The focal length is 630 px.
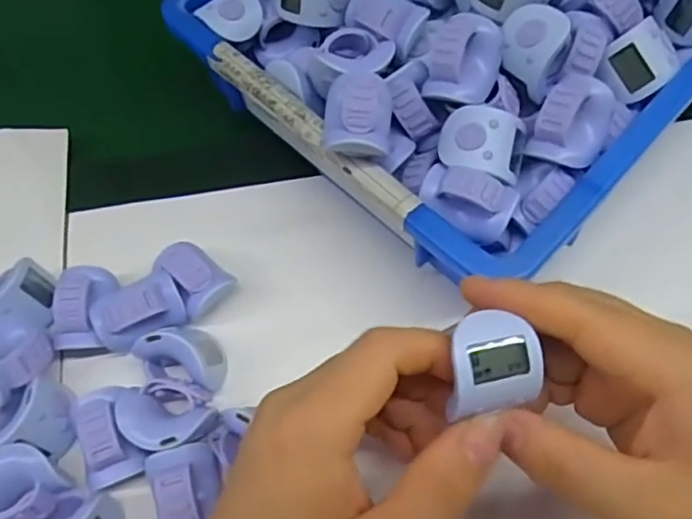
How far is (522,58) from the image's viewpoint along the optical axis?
0.945 feet

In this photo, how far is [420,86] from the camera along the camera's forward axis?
0.983ft

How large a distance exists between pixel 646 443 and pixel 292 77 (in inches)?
8.65

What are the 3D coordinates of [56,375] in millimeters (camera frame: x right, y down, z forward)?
(-140, 56, 309)

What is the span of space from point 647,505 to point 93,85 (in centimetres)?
159.6

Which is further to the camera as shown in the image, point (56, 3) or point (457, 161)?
point (56, 3)

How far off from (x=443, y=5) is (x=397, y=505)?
250mm

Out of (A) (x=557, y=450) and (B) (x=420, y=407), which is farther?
(B) (x=420, y=407)

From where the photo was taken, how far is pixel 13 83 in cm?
148.2

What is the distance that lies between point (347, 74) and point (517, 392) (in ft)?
0.519

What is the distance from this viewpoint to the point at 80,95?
1553mm

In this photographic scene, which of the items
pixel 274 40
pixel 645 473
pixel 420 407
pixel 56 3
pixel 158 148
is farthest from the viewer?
pixel 158 148

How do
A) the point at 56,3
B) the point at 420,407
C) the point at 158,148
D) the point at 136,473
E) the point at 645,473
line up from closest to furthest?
the point at 645,473 < the point at 420,407 < the point at 136,473 < the point at 56,3 < the point at 158,148

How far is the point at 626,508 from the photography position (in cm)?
19.6

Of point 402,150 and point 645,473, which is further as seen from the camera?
point 402,150

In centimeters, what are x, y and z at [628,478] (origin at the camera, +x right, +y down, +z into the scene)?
(8.8, 6.8, 19.7)

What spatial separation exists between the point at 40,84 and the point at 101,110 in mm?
148

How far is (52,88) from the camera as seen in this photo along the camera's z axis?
59.71 inches

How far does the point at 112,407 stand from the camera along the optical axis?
0.277 meters

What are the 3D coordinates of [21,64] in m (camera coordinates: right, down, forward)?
(-0.736, -0.444, 1.440)

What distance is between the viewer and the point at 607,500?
0.645 ft

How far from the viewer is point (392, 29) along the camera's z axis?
11.99 inches
